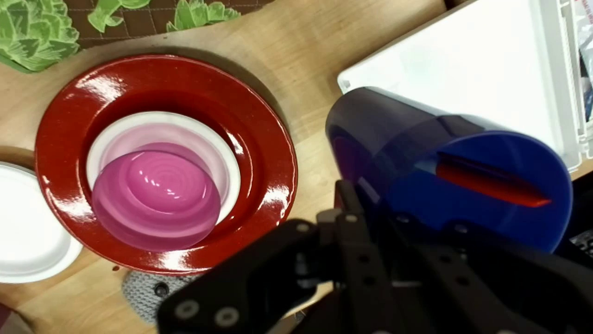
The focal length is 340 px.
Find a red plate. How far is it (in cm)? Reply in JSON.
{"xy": [268, 153], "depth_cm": 35.7}
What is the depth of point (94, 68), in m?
0.296
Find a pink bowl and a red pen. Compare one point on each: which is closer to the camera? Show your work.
Pink bowl: pixel (157, 185), depth ≈ 37.0 cm
Red pen: pixel (493, 185), depth ≈ 17.0 cm
Compare the depths: 17.0 < 37.0
Closer: red pen
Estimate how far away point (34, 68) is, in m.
0.288
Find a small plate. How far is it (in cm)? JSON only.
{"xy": [234, 176], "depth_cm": 36.3}
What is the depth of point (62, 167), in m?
0.335
